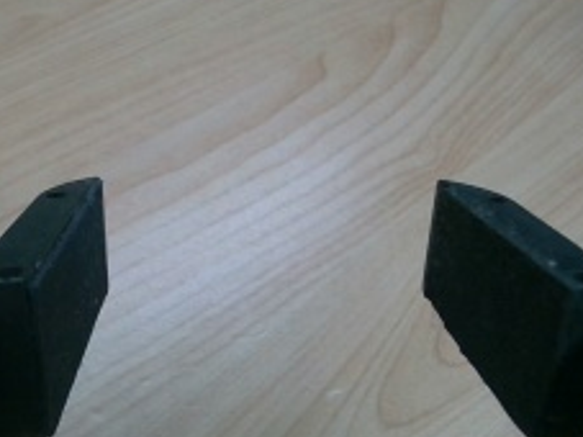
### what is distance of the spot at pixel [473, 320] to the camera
9.1cm

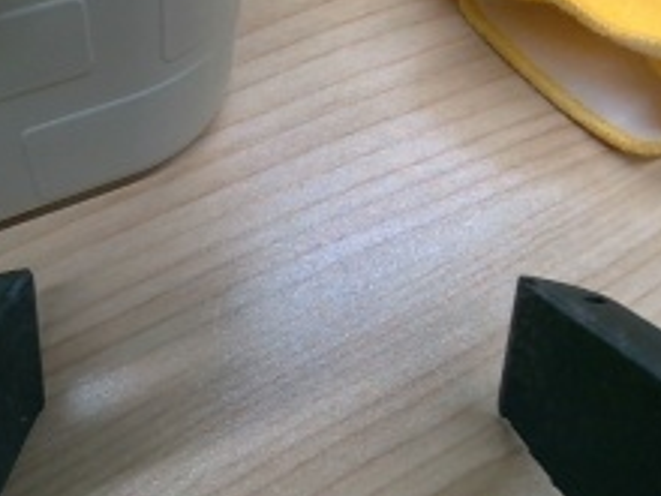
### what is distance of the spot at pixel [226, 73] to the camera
11.9cm

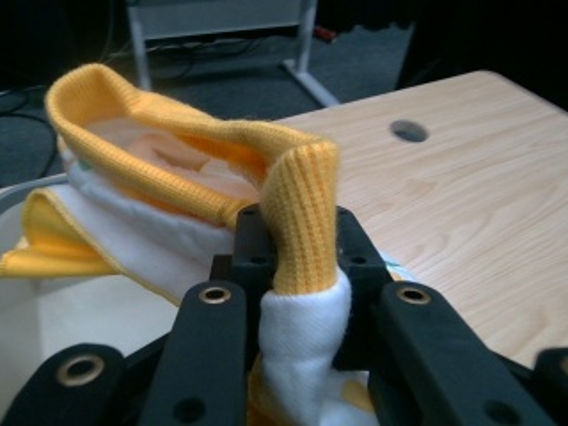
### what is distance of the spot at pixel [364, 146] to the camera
47.4cm

